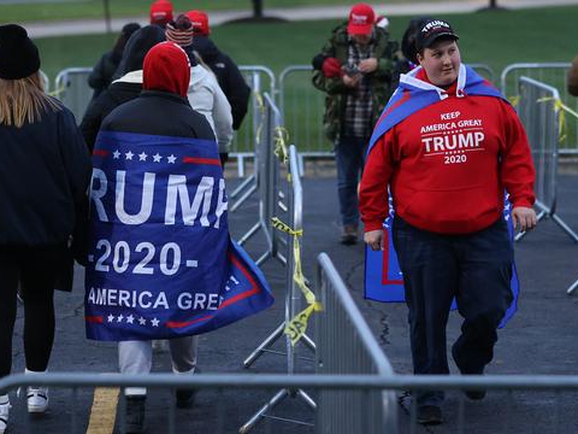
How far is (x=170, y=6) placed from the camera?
11.2 m

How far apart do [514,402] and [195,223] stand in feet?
6.19

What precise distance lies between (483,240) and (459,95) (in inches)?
26.2

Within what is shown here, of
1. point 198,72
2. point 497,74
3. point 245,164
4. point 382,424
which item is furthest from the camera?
point 497,74

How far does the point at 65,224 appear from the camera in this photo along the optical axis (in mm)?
6188

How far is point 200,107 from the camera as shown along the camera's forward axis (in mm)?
8229

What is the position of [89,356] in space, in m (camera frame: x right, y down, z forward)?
(-1.12, 0.78, 7.91)

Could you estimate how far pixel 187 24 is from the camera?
8698 mm

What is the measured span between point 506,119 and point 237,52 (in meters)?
20.7

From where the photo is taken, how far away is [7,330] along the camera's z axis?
6306 mm

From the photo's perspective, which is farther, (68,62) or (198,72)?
(68,62)

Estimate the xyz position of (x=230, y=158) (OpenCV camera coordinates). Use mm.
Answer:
(-622, -622, 14964)

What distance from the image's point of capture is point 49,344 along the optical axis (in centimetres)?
652

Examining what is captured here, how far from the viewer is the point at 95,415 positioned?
6703mm

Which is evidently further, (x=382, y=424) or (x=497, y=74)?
(x=497, y=74)

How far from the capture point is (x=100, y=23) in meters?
36.4

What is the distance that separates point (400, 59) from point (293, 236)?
442 centimetres

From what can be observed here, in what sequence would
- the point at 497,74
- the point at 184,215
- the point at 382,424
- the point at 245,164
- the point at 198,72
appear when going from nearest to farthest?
the point at 382,424, the point at 184,215, the point at 198,72, the point at 245,164, the point at 497,74

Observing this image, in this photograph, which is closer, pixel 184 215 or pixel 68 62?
pixel 184 215

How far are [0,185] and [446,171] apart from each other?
1960mm

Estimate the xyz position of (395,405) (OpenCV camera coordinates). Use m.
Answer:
(0.28, 0.49, 3.63)

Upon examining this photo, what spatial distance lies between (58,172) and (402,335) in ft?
9.61

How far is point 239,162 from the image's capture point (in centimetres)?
1451
